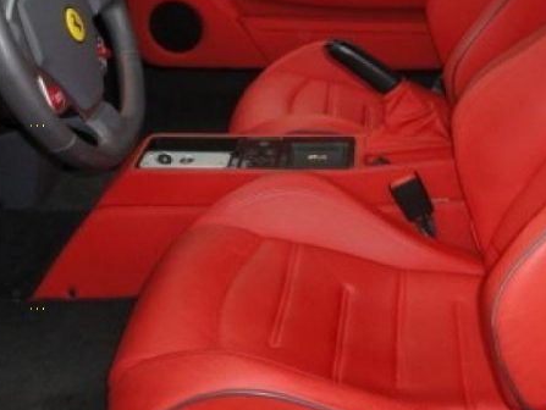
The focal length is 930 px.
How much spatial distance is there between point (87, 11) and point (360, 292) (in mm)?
631

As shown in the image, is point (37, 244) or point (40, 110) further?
point (37, 244)

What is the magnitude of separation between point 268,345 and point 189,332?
0.10m

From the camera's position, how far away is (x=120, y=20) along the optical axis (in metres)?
1.62

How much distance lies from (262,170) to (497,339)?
821mm

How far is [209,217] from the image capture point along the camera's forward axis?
1544 millimetres

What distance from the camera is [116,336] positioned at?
2002 mm

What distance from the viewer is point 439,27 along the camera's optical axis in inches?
88.1

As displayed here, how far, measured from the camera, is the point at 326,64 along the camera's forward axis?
7.51 feet

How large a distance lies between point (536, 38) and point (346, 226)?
43cm

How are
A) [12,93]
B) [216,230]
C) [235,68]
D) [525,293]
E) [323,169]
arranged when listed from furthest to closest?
[235,68], [323,169], [216,230], [12,93], [525,293]

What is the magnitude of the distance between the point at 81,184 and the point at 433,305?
1.12 m

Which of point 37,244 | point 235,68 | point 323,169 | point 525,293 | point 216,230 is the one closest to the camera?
point 525,293

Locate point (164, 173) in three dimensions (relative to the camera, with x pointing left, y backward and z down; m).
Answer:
(0.21, -1.82, -0.06)

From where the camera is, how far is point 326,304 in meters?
1.38

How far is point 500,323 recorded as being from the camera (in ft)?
3.41

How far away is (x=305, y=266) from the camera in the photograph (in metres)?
1.44

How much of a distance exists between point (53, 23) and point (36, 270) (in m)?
0.85

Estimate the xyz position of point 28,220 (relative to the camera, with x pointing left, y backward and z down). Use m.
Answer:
(0.53, -2.09, 0.03)

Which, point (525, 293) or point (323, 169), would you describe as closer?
point (525, 293)

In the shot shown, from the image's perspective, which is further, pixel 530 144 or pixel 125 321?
pixel 125 321

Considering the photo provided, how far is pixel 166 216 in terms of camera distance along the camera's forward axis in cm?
185

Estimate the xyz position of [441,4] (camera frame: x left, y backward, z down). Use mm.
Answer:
(-411, -2214, -491)
